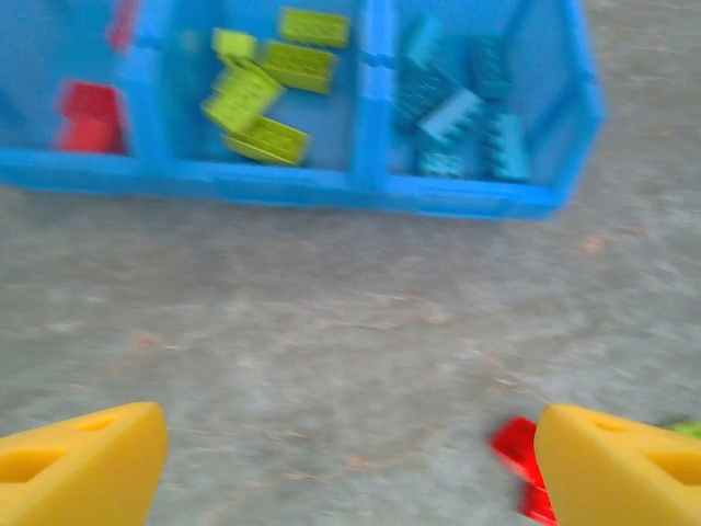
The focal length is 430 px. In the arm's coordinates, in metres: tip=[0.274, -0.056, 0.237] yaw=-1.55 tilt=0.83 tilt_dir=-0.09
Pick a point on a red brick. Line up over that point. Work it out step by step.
Red brick: at (517, 455)
Going straight down, the gripper lands at: (314, 429)
Error right in the picture ≈ 0.136 m
Error up in the picture ≈ -0.018 m
Picture right, in the arm's axes = (cos(yaw), sin(yaw)) = (cos(-1.55), sin(-1.55)) = (0.021, -1.000)
Picture up, in the arm's axes = (-sin(yaw), cos(yaw)) = (1.000, 0.021)
Move = error right × picture right + error up × picture up = 0.136 × (0.021, -1.000) + (-0.018) × (1.000, 0.021) = (-0.015, -0.136) m
Goal = tip + move = (0.274, -0.056) + (-0.015, -0.136) = (0.259, -0.192) m
Length of the move = √((-0.015)² + (-0.136)²) = 0.137 m
Lined up to begin with (within 0.02 m)? 0.137 ≥ 0.02, so no
